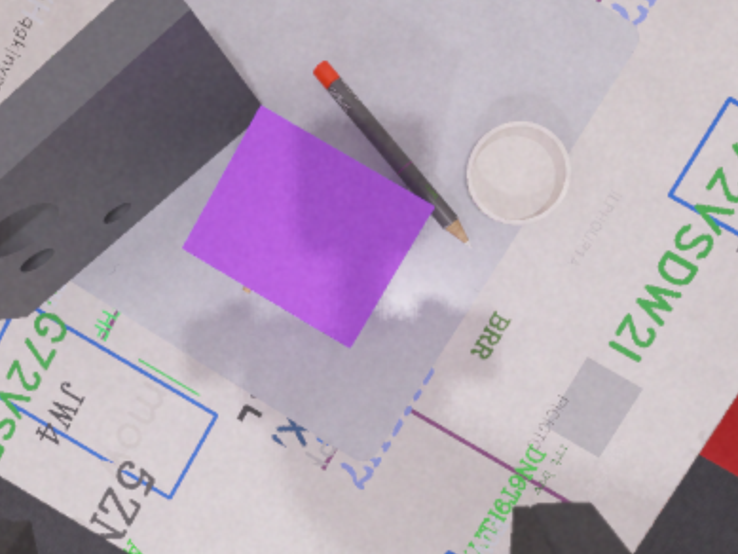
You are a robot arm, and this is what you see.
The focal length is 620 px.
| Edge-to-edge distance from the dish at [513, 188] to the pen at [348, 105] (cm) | 1 cm |
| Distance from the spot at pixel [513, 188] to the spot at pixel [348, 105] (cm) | 10 cm |
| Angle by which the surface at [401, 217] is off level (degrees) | 0° |
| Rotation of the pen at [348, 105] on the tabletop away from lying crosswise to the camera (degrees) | 50° |
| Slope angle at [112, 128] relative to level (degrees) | 90° |
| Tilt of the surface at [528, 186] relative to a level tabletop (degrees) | 0° |
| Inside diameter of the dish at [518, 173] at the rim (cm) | 5 cm |
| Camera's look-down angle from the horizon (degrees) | 88° |
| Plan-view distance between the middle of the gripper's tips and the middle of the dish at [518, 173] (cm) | 13 cm |
